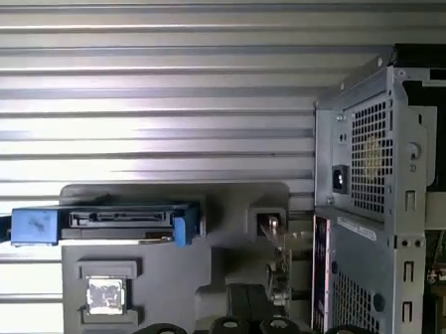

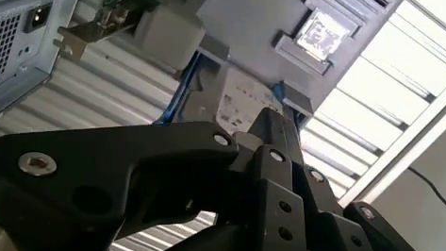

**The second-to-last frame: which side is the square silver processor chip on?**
Left.

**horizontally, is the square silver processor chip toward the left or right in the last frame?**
Right.

